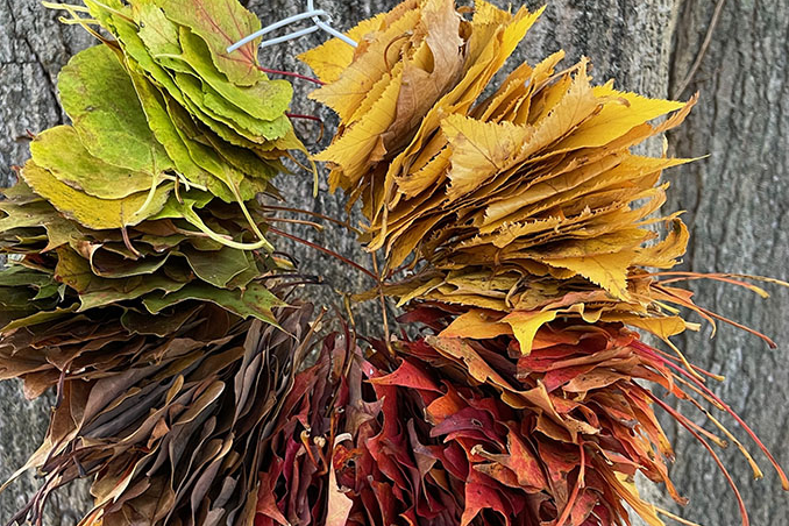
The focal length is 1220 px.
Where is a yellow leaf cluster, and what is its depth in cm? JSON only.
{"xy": [499, 170], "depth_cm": 44.3}
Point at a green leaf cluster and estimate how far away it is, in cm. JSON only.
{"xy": [140, 171], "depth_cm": 44.5}
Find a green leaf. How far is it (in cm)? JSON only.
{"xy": [205, 6], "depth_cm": 47.1}
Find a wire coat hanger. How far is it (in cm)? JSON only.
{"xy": [311, 7], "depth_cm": 47.4}
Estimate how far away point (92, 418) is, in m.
0.468
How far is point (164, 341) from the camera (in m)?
0.480
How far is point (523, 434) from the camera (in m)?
0.458
